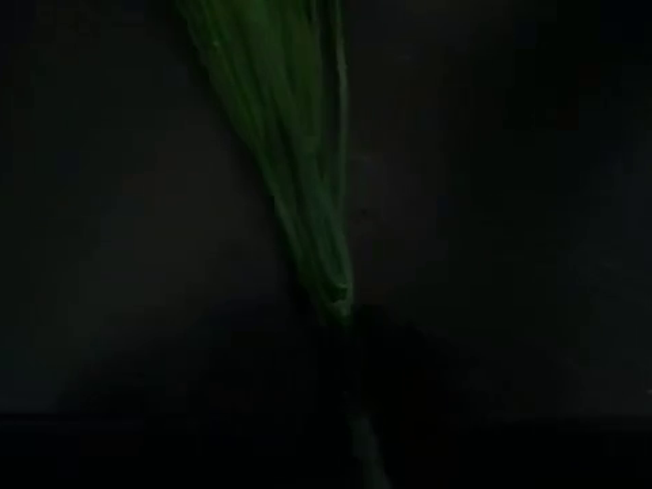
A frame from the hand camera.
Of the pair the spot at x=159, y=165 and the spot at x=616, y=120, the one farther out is the spot at x=616, y=120.
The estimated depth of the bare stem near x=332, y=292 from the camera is 103 millimeters.
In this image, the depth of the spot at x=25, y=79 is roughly 107 millimeters.
